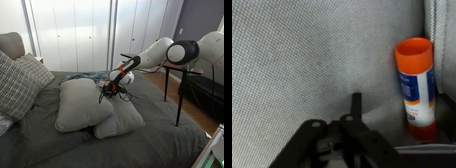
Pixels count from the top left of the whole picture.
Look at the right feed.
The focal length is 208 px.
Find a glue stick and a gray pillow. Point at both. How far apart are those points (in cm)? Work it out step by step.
Glue stick: at (417, 87), depth ≈ 16.4 cm
Gray pillow: at (278, 64), depth ≈ 11.7 cm
Difference in the image plane ≈ 9.1 cm
Depth difference = 16.4 - 11.7 = 4.7 cm
Total distance = sqrt(difference in the image plane^2 + depth difference^2) = sqrt(9.1^2 + 4.7^2) = 10.2 cm
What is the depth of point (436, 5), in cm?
13.2
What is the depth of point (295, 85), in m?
0.127
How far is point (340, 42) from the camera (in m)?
0.130
